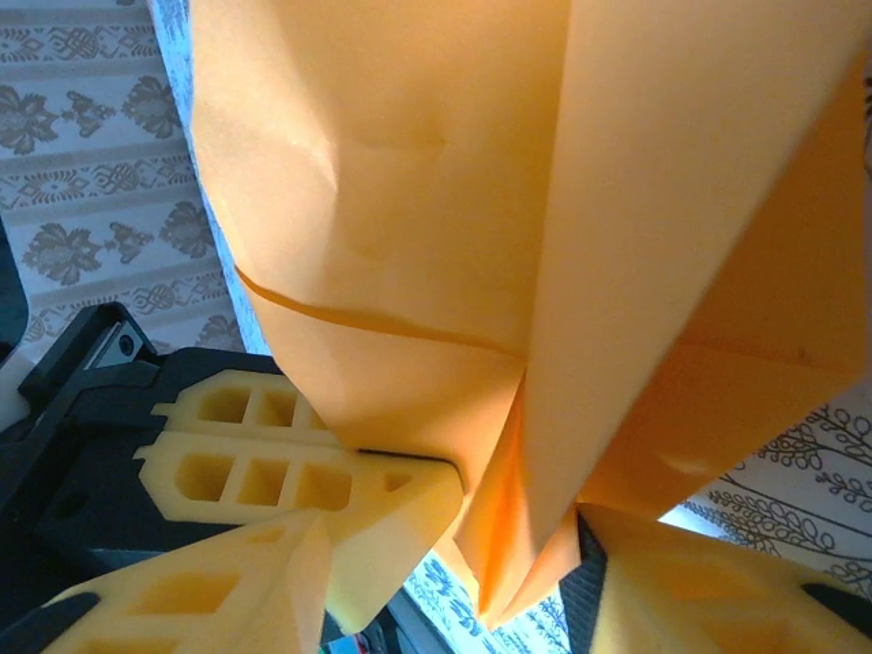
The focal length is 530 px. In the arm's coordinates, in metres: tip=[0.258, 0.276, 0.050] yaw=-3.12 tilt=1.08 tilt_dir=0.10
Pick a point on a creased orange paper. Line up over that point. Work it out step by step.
Creased orange paper: pixel (473, 196)
Spot straight below the gripper: (503, 503)
Gap right in the picture ≈ -0.001 m
Gap up in the picture ≈ 0.058 m
Picture right, in the arm's axes = (cos(yaw), sin(yaw)) = (cos(-3.12), sin(-3.12)) = (-1.000, -0.022)
Picture up, in the arm's axes = (-sin(yaw), cos(yaw)) = (0.022, -1.000)
Move = gap right × picture right + gap up × picture up = -0.001 × (-1.000, -0.022) + 0.058 × (0.022, -1.000) = (0.002, -0.058) m
New position = tip + move = (0.258, 0.276) + (0.002, -0.058) = (0.260, 0.218) m
Length of the move = √(0.002² + (-0.058)²) = 0.058 m
Lined up before moving (within 0.02 m)? 0.058 ≥ 0.02, so no
